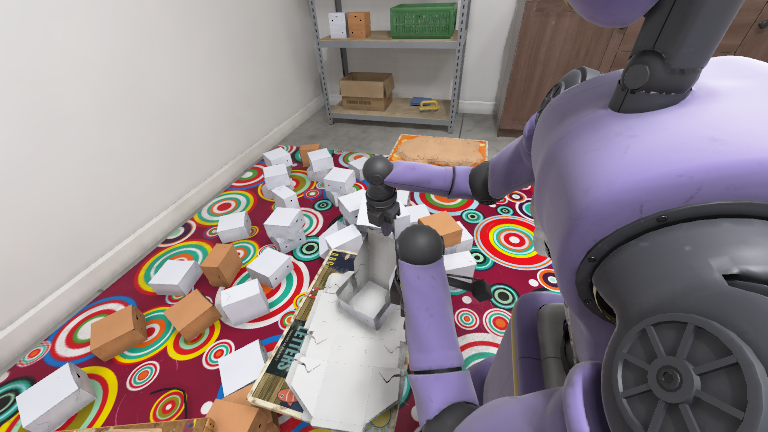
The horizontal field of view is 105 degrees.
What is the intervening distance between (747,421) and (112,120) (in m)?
1.66

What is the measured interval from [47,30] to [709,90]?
1.59 metres

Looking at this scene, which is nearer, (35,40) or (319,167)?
(35,40)

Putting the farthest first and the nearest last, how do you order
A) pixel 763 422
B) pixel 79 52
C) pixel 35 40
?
pixel 79 52 → pixel 35 40 → pixel 763 422

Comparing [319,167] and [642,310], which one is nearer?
[642,310]

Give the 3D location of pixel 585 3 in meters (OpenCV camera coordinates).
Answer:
(0.117, -0.123, 0.171)

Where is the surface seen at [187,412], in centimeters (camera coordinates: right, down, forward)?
(-55.5, 55.5, 83.6)

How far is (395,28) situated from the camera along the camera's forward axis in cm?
193.5

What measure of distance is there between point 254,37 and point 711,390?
2281 millimetres

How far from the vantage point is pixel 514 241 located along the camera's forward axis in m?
1.31

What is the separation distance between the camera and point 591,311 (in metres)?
0.20

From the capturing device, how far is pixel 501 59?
7.242 feet

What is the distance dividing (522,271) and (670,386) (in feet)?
3.81

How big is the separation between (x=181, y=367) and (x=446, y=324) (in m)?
0.99

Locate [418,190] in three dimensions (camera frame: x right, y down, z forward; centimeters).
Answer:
(7.0, -5.1, 59.7)

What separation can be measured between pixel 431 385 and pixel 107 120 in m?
1.51

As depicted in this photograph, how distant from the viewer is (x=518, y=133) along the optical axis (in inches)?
81.90

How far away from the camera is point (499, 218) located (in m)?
1.43

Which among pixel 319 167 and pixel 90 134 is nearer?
pixel 90 134

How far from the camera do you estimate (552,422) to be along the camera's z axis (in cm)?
16.9

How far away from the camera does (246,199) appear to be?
163.9cm

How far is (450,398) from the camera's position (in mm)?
297

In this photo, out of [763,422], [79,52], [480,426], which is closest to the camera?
[763,422]
